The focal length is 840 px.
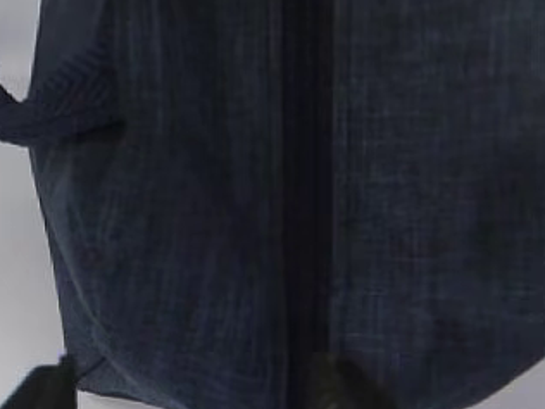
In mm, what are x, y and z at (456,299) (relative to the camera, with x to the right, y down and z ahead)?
(36, 19, 169)

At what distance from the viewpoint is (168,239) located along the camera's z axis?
6.48 inches

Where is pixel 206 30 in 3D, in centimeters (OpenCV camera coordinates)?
(-1.3, -3.3, 16.2)

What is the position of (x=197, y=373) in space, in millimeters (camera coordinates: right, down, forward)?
(-15, 34, 167)

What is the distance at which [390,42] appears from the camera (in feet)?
0.533

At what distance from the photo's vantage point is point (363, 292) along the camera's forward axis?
6.65 inches

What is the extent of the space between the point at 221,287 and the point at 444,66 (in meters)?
0.059

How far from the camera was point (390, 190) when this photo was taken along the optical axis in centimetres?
16.6

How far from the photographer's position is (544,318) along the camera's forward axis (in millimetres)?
173

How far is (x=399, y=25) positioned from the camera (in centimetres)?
16.2

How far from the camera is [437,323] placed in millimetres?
169

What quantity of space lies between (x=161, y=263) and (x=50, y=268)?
181 millimetres

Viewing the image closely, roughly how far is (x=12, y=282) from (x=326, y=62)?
0.208m

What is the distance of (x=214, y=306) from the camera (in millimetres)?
166

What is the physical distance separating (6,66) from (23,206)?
60mm

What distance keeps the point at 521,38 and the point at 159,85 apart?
6.8 cm

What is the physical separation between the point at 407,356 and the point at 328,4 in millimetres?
70

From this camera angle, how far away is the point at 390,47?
0.533 ft
